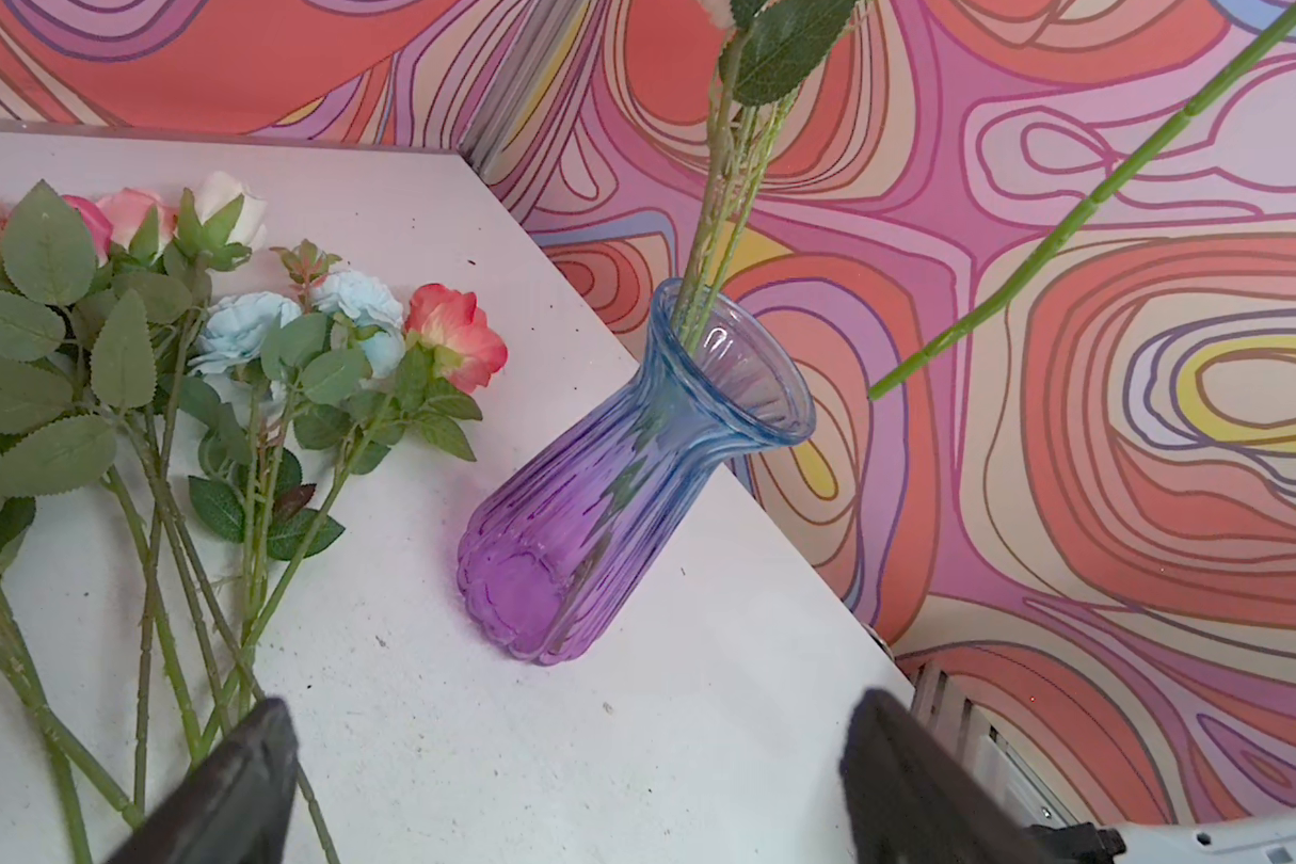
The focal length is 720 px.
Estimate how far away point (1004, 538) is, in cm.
64.8
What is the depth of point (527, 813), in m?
0.38
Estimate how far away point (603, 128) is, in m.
0.82
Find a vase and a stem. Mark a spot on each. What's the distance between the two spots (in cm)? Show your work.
Vase: pixel (562, 542), depth: about 39.5 cm
Stem: pixel (1138, 160), depth: about 46.0 cm
Gap in the image plane: about 42.7 cm
Depth gap = 46.0 - 39.5 = 6.5 cm
Distance = sqrt(gap in the image plane^2 + depth gap^2) = sqrt(42.7^2 + 6.5^2) = 43.2 cm
